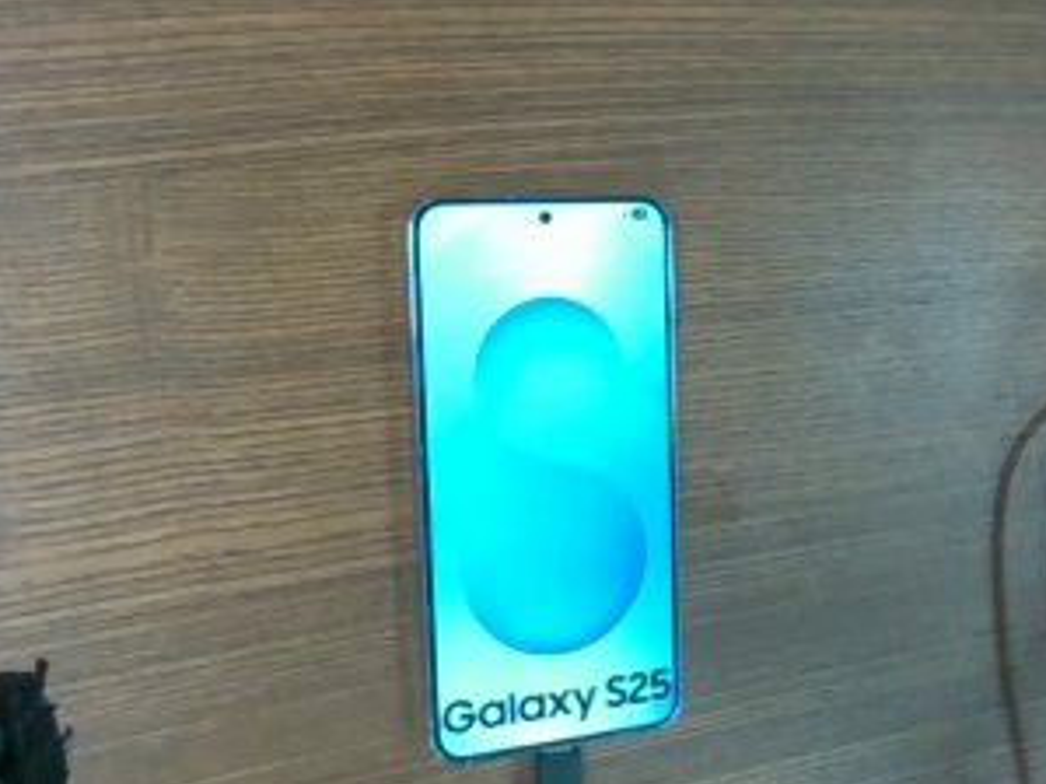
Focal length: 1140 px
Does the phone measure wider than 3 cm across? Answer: yep
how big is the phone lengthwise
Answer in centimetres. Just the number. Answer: 14.4
